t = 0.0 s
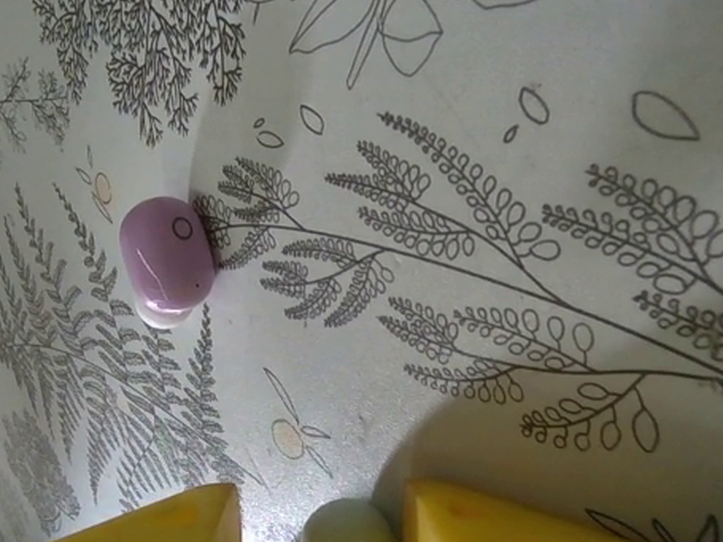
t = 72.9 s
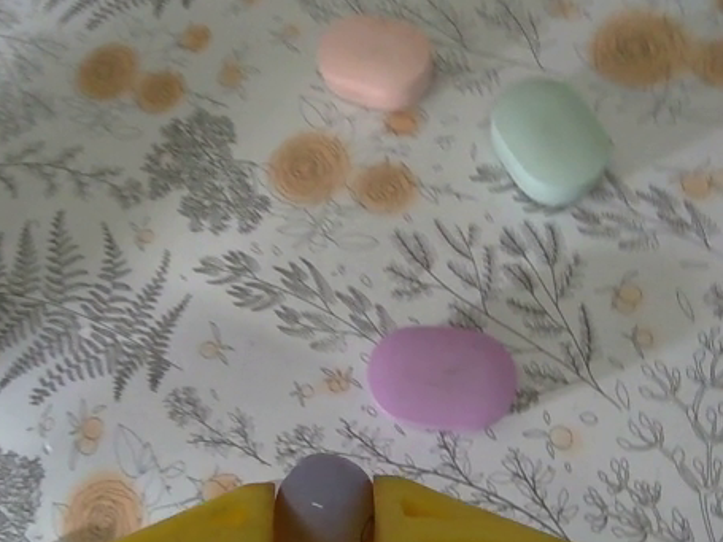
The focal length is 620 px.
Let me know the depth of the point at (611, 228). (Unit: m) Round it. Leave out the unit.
0.29

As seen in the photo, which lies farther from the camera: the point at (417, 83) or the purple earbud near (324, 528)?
point at (417, 83)

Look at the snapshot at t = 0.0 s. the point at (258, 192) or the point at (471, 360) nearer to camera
point at (471, 360)

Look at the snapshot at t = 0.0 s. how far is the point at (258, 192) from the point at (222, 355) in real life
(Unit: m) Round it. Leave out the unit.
0.04

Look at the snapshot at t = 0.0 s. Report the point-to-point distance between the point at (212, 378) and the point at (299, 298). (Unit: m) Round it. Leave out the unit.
0.04

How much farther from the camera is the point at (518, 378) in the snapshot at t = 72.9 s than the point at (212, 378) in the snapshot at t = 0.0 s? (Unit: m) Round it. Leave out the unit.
0.14

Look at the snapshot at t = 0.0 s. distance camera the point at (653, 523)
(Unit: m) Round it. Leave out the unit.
0.07

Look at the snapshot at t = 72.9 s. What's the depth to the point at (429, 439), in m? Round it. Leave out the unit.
0.26

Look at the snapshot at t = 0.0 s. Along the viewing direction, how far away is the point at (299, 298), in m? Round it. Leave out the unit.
0.10

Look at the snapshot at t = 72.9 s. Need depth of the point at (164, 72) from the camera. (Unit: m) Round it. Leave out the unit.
0.35

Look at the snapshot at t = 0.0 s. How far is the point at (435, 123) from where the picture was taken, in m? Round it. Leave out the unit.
0.08

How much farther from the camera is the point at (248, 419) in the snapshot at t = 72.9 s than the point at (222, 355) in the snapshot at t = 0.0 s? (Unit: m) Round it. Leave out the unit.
0.16

